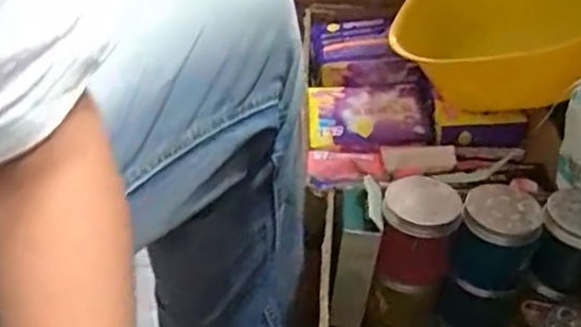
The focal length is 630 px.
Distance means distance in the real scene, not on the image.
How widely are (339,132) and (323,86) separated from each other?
0.291ft

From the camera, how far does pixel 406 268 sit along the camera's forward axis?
1.800ft

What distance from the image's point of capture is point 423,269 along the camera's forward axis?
0.546 metres

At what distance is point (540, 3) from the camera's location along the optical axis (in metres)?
0.790

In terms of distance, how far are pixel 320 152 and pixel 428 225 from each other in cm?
24.0

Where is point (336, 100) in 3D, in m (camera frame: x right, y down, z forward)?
(0.061, -0.078, 0.790)

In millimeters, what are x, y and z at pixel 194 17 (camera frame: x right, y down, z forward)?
(-61, -96, 424)

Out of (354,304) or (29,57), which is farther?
(354,304)

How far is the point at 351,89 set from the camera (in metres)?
0.798

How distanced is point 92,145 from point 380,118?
504 millimetres

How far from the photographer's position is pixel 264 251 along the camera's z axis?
519 mm

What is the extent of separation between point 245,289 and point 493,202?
226mm

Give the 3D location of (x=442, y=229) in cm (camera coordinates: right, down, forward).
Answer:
(12.9, 5.6, 51.9)

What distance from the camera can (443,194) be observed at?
1.779 ft

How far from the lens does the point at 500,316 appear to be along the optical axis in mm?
577

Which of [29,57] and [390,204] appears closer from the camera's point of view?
[29,57]

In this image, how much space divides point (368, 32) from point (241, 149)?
0.454 metres

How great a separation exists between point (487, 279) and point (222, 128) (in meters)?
0.282

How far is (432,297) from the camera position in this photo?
22.22 inches

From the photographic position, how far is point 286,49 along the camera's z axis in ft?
1.491
